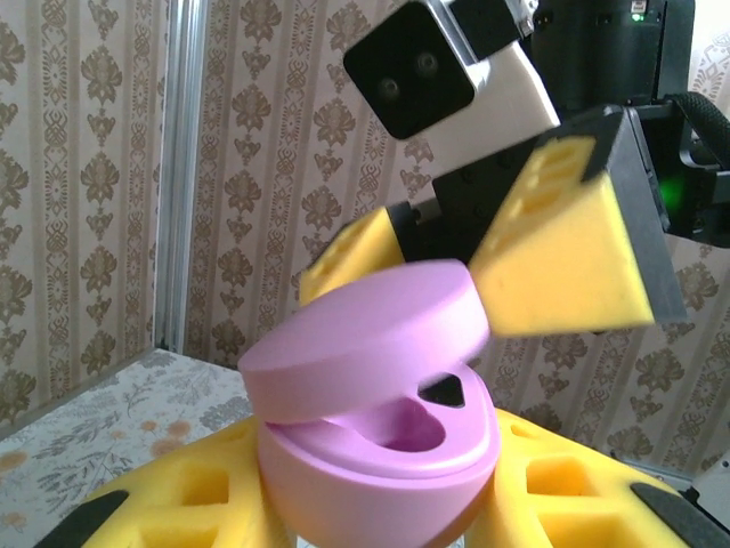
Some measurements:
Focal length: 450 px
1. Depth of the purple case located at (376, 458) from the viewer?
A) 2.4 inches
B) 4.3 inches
A)
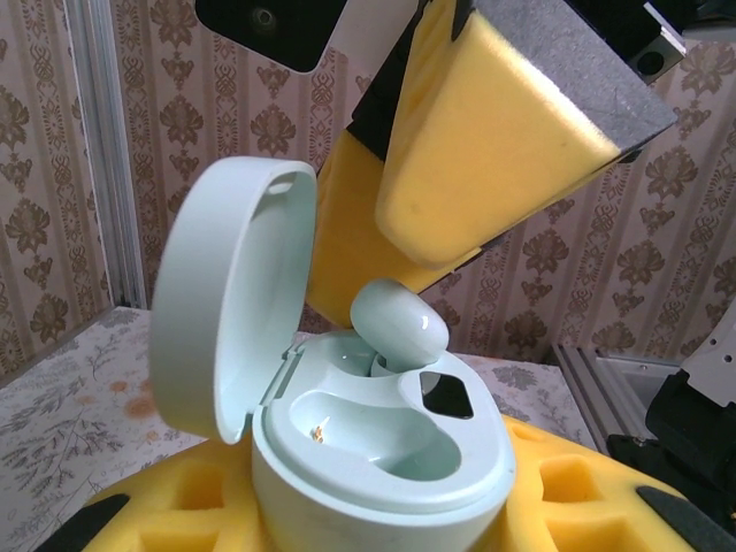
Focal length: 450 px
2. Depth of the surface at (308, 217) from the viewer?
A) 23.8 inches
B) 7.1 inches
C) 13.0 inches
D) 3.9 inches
D)
